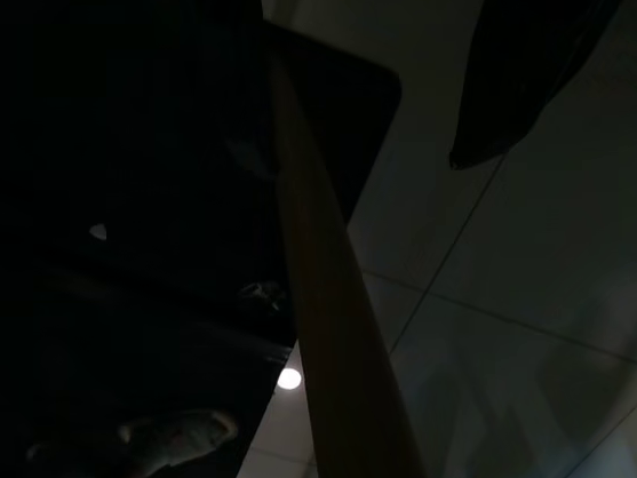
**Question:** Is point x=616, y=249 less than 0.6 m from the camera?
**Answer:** no

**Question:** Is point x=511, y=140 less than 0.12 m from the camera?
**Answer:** yes

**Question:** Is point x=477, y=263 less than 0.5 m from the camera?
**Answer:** no

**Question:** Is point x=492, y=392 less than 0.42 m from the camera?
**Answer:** no

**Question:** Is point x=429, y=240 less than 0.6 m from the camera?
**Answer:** no

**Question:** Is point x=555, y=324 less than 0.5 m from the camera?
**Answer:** no

